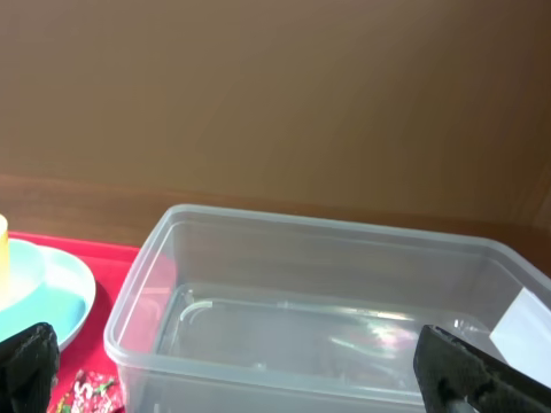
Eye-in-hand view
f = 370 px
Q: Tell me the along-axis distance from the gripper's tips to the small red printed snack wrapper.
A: Along the gripper's pointing direction, the small red printed snack wrapper lies ahead of the fingertips by 110 mm.
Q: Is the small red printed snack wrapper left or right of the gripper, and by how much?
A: Measured sideways from the fingers, the position of the small red printed snack wrapper is 102 mm left.
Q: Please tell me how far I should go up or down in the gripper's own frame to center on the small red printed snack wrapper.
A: The up/down move of the end effector in its own frame that lines it up with the small red printed snack wrapper is 162 mm down.
